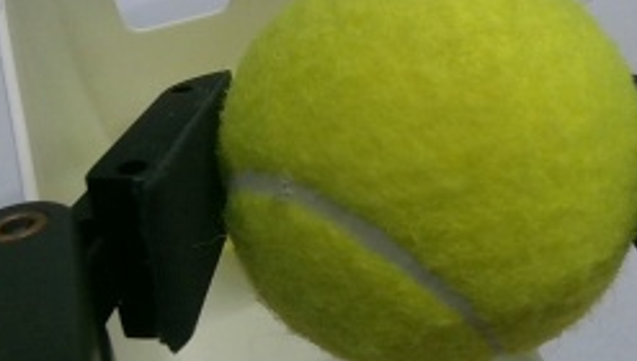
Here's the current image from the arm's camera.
true distance the fuzzy yellow-green felt tennis ball located at (434, 161) to the point at (630, 117): 0.033 metres
nearer the camera, the cream rectangular plastic bin located at (73, 16) or the fuzzy yellow-green felt tennis ball located at (434, 161): the fuzzy yellow-green felt tennis ball
depth reading for the point at (630, 117): 0.078 metres
camera range to the point at (594, 238): 0.075 metres
distant one of the point at (336, 65), the point at (65, 114): the point at (65, 114)
distance between the cream rectangular plastic bin located at (73, 16) and the point at (493, 112): 0.181 metres
the point at (323, 238) z-depth: 0.079 metres
